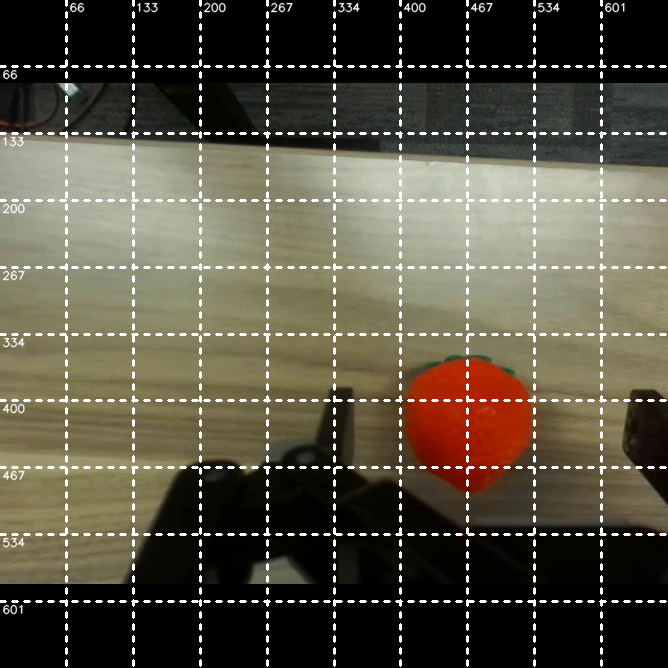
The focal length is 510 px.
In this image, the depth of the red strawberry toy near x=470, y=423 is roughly 169 mm.
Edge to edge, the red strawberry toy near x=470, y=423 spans 44 mm.
